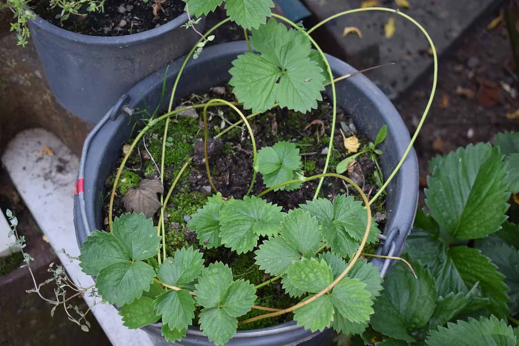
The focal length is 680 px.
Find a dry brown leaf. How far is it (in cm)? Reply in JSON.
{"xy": [144, 197], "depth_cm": 68.3}
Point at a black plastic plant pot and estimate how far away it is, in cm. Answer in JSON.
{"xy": [104, 62], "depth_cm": 68.7}
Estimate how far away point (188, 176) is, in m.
0.718
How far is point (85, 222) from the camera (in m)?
0.638
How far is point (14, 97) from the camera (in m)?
0.851
